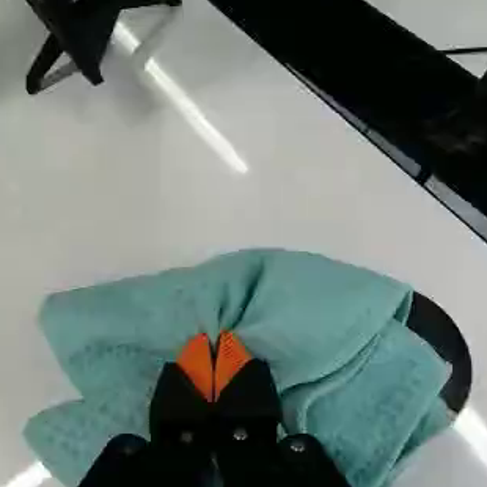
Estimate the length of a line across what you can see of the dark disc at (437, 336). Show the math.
Actual size ≈ 6.4 cm
Edge pixels: (416, 292), (468, 400)
Apparent size = sqrt((468 - 416)^2 + (400 - 292)^2) = 120 px
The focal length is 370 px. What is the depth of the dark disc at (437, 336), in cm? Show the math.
Depth = focal length * actual size / apparent size = 370 * 6.4 / 120 = 19.7 cm
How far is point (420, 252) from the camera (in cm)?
23.2
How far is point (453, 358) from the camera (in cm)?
20.9
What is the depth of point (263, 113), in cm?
28.1
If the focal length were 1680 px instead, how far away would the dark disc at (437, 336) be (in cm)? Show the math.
Depth = focal length * actual size / apparent size = 1680 * 6.4 / 120 = 89.6 cm
